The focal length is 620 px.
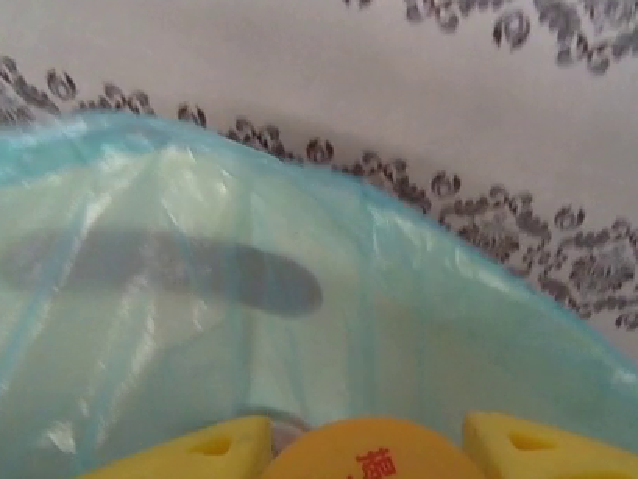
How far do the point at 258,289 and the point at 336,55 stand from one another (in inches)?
4.29

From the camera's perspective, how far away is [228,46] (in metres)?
0.247

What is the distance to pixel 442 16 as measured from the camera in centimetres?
22.3

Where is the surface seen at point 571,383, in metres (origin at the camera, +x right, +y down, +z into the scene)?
(0.059, 0.033, 0.141)

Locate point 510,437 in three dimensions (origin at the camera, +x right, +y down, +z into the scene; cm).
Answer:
(2.5, 2.6, 8.1)

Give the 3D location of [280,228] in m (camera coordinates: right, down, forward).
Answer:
(-0.010, -0.003, 0.165)

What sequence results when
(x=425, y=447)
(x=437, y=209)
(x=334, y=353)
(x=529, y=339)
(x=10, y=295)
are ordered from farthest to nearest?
(x=437, y=209)
(x=334, y=353)
(x=10, y=295)
(x=529, y=339)
(x=425, y=447)

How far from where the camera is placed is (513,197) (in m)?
0.274

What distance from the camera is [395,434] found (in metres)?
0.082

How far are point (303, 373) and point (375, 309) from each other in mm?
40

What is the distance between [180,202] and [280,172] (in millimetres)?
27

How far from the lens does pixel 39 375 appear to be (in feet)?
0.589

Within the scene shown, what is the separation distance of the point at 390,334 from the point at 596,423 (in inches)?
2.30

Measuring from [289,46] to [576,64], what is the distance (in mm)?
112

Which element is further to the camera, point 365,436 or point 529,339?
point 529,339

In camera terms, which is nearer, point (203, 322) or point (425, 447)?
point (425, 447)

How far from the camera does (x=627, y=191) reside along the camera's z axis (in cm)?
26.0

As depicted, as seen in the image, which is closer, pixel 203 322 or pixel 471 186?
pixel 203 322

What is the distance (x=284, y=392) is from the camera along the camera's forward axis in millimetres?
203

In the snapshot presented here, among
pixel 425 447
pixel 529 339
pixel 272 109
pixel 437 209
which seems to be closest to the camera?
pixel 425 447

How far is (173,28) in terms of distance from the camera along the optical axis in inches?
9.70

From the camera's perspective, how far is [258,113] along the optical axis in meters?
0.267

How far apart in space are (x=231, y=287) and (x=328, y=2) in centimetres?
11.6
